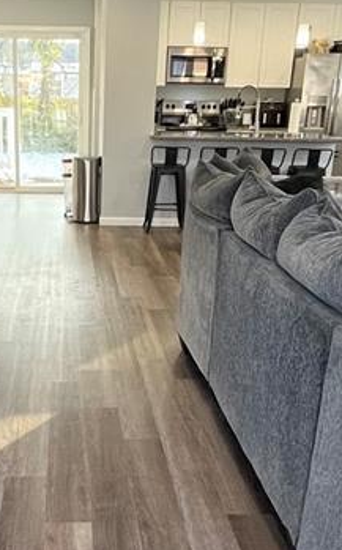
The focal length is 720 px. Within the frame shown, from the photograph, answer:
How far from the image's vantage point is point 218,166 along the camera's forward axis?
13.6 feet

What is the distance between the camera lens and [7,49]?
1003 cm

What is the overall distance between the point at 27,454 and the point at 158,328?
5.68 feet

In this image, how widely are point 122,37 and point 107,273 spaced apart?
2.89 m

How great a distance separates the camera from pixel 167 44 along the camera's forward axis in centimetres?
965

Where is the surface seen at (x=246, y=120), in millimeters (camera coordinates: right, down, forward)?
(987, -1977, 9931)

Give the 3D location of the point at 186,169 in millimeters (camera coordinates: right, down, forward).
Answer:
(148, -984, 7166)

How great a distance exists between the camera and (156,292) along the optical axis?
16.7ft

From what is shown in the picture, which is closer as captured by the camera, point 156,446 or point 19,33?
point 156,446

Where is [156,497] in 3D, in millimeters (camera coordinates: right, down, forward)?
(-48, 763, 2391)

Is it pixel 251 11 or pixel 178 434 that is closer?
pixel 178 434

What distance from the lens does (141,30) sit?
742 cm

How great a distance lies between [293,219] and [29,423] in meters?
1.35

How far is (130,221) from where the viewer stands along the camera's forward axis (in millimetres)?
7750

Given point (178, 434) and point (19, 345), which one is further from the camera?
point (19, 345)

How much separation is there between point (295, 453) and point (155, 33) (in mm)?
6125

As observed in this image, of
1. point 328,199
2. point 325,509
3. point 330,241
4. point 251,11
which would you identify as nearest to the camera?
point 325,509

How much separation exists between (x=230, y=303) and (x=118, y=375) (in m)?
0.90

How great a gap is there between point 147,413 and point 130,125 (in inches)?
197

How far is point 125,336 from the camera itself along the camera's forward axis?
4090 millimetres

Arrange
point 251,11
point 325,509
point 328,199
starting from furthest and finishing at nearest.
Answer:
1. point 251,11
2. point 328,199
3. point 325,509

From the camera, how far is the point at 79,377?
135 inches

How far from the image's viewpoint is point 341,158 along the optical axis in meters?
10.3
